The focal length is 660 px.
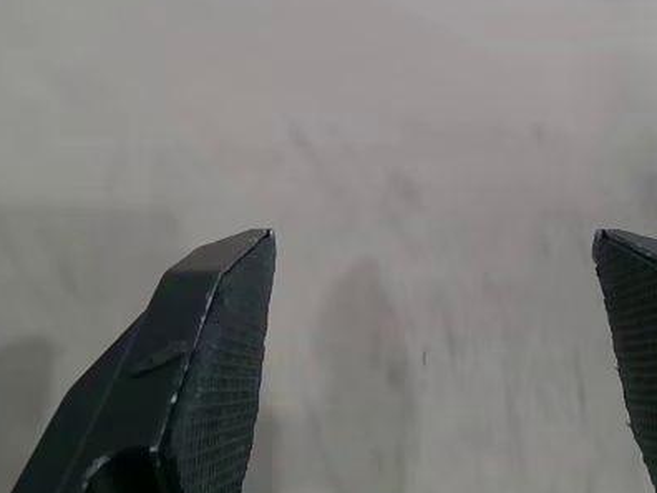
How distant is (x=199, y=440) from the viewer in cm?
7.1

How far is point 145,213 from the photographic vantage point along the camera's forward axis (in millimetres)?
161

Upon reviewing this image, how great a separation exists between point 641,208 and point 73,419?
0.636 ft

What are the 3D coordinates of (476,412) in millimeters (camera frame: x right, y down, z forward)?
(33, 36, 144)

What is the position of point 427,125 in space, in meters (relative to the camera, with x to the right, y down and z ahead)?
(0.033, -0.040, 0.212)

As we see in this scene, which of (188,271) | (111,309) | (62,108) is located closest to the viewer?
(188,271)

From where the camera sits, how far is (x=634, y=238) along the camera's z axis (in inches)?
3.84

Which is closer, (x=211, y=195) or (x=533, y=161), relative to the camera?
(x=211, y=195)

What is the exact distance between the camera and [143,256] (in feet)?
0.50

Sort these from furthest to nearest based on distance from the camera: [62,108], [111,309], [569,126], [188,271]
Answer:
1. [569,126]
2. [62,108]
3. [111,309]
4. [188,271]

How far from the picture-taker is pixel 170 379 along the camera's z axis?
0.07 meters

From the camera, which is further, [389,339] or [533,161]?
[533,161]

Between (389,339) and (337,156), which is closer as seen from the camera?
(389,339)

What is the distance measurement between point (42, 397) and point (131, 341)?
62 mm

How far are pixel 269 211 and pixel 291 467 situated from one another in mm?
68

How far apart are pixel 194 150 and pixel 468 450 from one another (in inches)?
4.08

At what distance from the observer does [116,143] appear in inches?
6.86

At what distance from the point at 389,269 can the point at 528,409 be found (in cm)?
4.7

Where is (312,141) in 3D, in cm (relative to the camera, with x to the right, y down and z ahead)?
(-0.4, -3.1, 19.4)

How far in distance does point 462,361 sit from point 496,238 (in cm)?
4.6

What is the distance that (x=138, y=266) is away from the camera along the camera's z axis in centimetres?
15.0

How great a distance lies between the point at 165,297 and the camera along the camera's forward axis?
0.08 meters

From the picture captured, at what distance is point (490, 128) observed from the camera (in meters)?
0.22
